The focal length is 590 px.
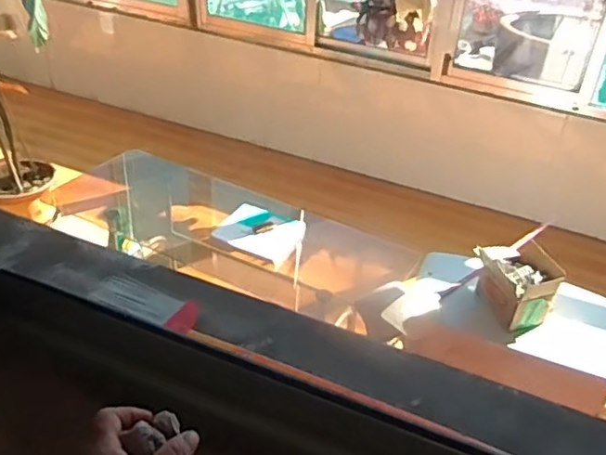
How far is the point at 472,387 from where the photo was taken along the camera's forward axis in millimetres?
828

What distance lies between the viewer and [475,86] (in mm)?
2722

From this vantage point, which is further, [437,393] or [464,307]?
[464,307]

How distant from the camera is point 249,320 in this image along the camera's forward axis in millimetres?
926

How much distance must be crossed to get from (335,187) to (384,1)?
2.969ft

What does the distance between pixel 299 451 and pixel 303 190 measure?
90.92 inches

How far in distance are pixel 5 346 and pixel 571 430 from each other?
31.83 inches

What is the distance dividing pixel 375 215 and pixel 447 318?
57.46 inches

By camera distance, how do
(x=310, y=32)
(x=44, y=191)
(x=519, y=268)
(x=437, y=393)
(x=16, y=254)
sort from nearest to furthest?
(x=437, y=393)
(x=16, y=254)
(x=519, y=268)
(x=44, y=191)
(x=310, y=32)

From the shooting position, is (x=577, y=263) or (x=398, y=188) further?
(x=398, y=188)

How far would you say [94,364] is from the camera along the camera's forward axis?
2.762ft

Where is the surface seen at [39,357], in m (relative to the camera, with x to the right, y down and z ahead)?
(-0.385, 0.191, 0.888)

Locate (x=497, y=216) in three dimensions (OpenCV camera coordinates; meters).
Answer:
(0.858, -0.047, 2.567)

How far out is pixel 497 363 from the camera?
130.1cm

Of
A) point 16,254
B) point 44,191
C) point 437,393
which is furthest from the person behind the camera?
point 44,191

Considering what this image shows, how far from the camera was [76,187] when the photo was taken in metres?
2.727

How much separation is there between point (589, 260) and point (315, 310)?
4.722 ft

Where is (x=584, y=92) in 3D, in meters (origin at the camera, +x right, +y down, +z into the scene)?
(1.168, -0.561, 2.403)

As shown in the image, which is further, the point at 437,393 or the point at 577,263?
the point at 577,263

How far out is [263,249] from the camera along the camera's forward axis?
176.9cm

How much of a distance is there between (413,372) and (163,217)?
1.645m

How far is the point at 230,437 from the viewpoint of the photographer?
739 mm

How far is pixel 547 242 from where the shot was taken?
2.509 meters
